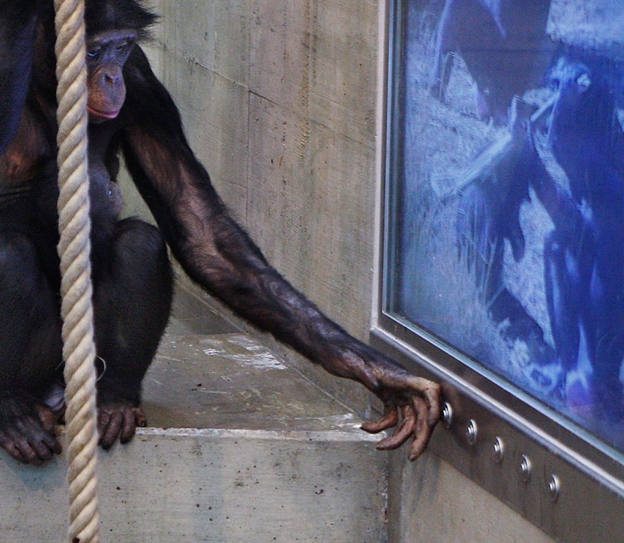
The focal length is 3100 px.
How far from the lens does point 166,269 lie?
320 inches

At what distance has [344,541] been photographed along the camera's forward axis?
27.2 feet

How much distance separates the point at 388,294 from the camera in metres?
8.08

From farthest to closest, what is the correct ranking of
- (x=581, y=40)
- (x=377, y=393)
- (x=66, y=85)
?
(x=377, y=393) > (x=581, y=40) > (x=66, y=85)

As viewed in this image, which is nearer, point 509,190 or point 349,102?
point 509,190

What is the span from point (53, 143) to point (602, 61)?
7.23 feet

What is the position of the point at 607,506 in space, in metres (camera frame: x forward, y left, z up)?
(6.09, -0.58, -0.46)

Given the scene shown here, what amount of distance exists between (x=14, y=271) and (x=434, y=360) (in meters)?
1.06

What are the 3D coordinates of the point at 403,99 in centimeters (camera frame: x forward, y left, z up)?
(782, -23, 43)

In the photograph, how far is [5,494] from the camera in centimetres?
818

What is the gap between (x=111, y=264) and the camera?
804 centimetres

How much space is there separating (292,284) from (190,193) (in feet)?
1.85

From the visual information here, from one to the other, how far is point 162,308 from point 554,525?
6.24 feet

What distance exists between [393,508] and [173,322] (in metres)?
3.94

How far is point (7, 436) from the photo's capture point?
310 inches

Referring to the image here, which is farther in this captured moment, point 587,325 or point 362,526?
point 362,526

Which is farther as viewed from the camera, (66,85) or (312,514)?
(312,514)

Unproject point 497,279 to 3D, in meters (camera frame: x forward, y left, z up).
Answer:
(7.08, -0.42, -0.02)

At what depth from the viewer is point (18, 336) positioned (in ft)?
25.6

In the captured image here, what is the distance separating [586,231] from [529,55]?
50 centimetres

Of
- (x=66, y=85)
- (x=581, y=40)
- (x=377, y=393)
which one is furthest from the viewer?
(x=377, y=393)

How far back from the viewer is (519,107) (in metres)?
6.75

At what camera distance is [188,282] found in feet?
41.2
